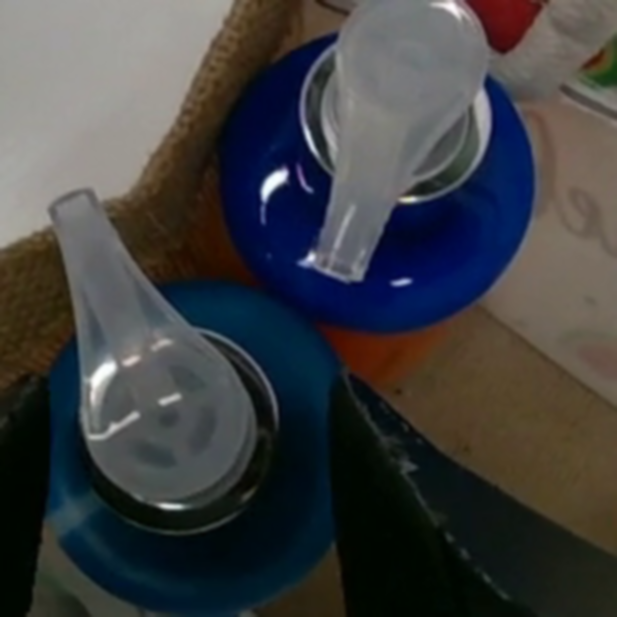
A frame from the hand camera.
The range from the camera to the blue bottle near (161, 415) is 12cm.
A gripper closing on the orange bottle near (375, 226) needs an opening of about 5cm.
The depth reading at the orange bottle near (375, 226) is 12cm.
